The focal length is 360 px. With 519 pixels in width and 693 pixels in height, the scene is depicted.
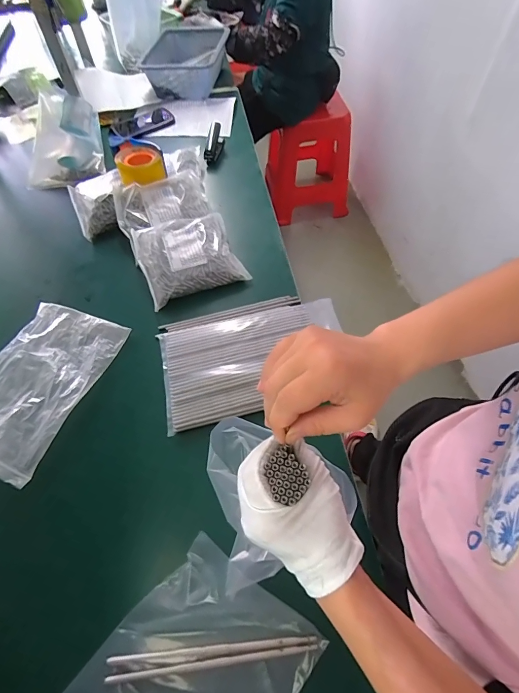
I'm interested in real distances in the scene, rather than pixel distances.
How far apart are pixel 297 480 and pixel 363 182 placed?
168.8 centimetres

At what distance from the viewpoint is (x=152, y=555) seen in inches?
23.91

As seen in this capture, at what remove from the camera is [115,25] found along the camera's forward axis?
1012 millimetres

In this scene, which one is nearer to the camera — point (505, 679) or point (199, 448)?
point (505, 679)

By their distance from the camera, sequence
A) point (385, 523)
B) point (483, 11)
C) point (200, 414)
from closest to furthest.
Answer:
point (385, 523)
point (200, 414)
point (483, 11)

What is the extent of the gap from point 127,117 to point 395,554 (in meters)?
1.160

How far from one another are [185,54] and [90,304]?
923mm

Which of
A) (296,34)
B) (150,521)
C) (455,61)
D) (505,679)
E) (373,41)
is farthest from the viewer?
(373,41)

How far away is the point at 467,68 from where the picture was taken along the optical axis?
1.022 m

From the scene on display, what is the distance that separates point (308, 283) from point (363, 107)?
0.785m

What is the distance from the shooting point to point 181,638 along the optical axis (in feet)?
1.381

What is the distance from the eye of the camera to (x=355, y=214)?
1.785 m

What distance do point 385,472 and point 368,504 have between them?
0.045 metres

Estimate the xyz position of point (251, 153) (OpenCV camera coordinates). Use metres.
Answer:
(-0.020, -0.492, 0.908)

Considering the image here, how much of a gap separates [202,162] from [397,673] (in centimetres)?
95.4

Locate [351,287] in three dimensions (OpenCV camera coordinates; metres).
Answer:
(0.497, -0.316, 1.921)

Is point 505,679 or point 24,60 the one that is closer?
point 505,679

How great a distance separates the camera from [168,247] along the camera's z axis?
2.236 feet

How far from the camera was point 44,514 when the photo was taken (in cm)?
56.7

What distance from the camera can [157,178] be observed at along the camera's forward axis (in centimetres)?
77.6

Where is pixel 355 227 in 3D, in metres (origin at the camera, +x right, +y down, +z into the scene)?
(0.487, -0.606, 1.816)

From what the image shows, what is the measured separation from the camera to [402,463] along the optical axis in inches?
17.16

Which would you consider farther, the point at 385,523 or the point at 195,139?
the point at 195,139
